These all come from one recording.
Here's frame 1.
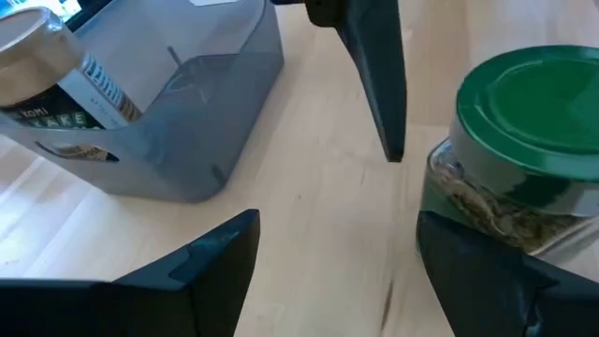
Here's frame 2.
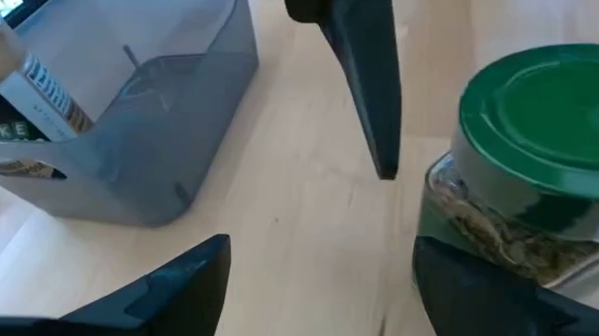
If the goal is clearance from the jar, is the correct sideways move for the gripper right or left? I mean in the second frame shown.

left

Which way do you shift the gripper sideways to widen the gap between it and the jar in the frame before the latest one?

left

